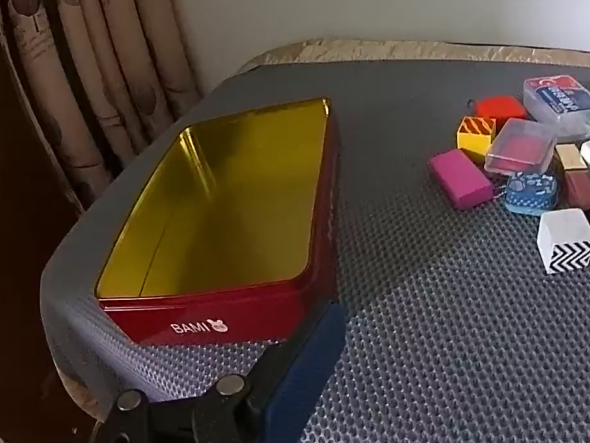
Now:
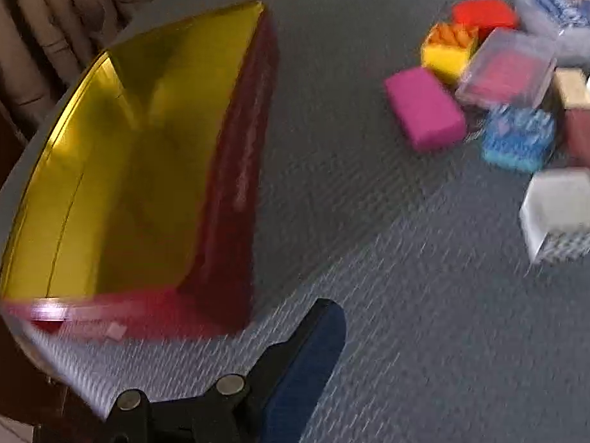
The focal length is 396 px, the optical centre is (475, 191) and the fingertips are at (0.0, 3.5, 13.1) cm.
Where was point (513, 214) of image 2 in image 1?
[531, 245]
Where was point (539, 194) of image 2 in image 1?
[546, 224]
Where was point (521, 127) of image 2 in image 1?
[533, 184]
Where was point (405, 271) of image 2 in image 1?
[452, 288]
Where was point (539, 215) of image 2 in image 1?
[547, 240]
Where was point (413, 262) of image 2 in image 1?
[458, 281]
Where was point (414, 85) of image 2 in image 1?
[452, 162]
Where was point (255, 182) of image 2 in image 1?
[335, 230]
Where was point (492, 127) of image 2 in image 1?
[512, 187]
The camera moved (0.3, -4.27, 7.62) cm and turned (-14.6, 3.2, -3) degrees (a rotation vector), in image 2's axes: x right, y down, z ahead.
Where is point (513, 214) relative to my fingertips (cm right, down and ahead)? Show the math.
In image 1: (531, 245)
Lens distortion: small
Corrected for the turn = (531, 245) rotated by (14.6, -3.2, 3) degrees = (508, 146)
Disparity in y = 146 - 214 = -68 px
Pixels from centre = 146 - 191 = -45 px
Depth = (focal length * move down - pixels from centre * move ahead) / disparity = (396 * (-4.27) - (-45) * 7.62) / (-68) = (-1690.92 - (-342.9)) / (-68) = -1348.02 / (-68) = 19.8 cm
Right of the camera = (x - centre x) * depth / focal length = (513 - 475) * 19.8 / 396 = 1.9 cm
Down from the camera = (y - centre y) * depth / focal length = (214 - 191) * 19.8 / 396 = 1.2 cm
Offset = (right, down, depth) - fingertips = (1.9, 1.2, 19.8) - (0.0, 3.5, 13.1) = (1.9, -2.3, 6.7) cm
If I closed now, would that point be between the fingertips? no
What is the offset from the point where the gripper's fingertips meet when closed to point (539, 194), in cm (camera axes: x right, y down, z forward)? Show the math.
In image 1: (546, 224)
Lens distortion: small
Corrected for the turn = (546, 224) rotated by (14.6, -3.2, 3) degrees = (525, 126)
Disparity in y = 126 - 194 = -68 px
Pixels from centre = 126 - 191 = -65 px
Depth = (focal length * move down - pixels from centre * move ahead) / disparity = (396 * (-4.27) - (-65) * 7.62) / (-68) = (-1690.92 - (-495.3)) / (-68) = -1195.62 / (-68) = 17.6 cm
Right of the camera = (x - centre x) * depth / focal length = (539 - 475) * 17.6 / 396 = 2.8 cm
Down from the camera = (y - centre y) * depth / focal length = (194 - 191) * 17.6 / 396 = 0.1 cm
Offset = (right, down, depth) - fingertips = (2.8, 0.1, 17.6) - (0.0, 3.5, 13.1) = (2.8, -3.4, 4.5) cm
If I closed now, would that point be between the fingertips? no
